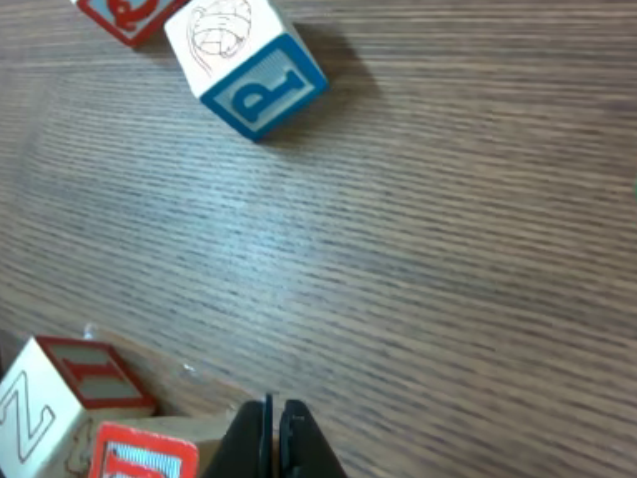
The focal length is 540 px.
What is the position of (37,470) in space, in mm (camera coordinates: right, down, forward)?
(-70, 57, 129)

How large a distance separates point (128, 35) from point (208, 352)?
0.117 m

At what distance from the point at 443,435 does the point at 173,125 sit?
12.4 centimetres

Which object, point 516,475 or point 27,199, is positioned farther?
point 27,199

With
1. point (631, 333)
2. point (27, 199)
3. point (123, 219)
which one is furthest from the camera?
point (27, 199)

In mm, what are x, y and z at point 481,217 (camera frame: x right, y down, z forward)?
(38, -5, 131)

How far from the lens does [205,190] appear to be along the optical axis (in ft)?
0.542

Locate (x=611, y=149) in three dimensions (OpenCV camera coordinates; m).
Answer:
(0.065, -0.020, 0.124)

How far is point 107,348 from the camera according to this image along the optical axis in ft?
0.532

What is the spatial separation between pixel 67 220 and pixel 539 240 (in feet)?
0.500

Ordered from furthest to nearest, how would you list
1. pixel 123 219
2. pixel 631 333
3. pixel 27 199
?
pixel 27 199
pixel 123 219
pixel 631 333

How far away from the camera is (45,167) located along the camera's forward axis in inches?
7.77

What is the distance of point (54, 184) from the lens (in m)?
0.194

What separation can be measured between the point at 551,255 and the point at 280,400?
0.074 meters

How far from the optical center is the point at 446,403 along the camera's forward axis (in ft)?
0.411

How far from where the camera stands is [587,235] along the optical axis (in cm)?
12.2

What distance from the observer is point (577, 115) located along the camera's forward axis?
12.8 centimetres

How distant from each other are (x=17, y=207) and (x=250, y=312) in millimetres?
114

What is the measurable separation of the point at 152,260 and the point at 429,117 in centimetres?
9.3

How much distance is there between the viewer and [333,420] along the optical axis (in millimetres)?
134

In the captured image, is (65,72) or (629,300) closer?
(629,300)

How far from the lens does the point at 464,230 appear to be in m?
0.132

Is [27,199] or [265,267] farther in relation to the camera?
[27,199]
